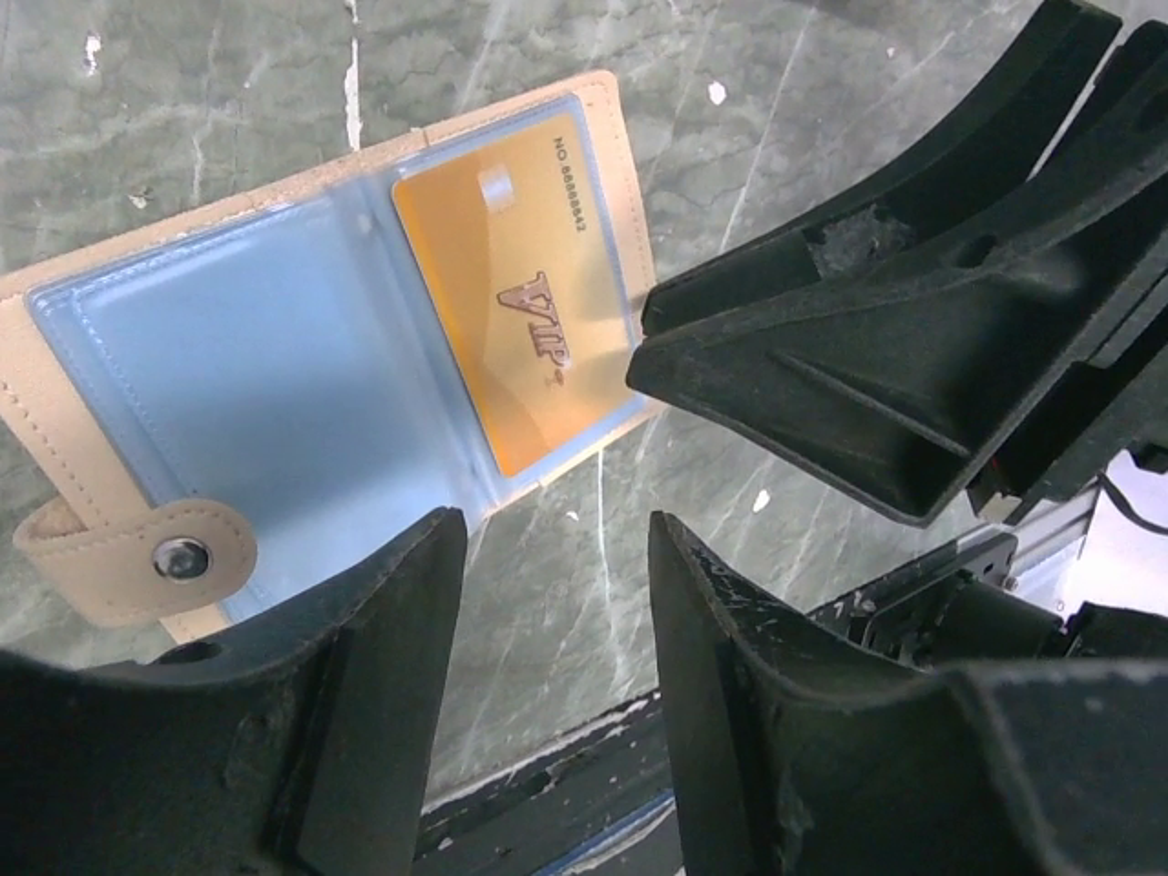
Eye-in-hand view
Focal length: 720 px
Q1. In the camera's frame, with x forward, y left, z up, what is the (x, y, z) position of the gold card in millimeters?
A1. (180, 20, 56)

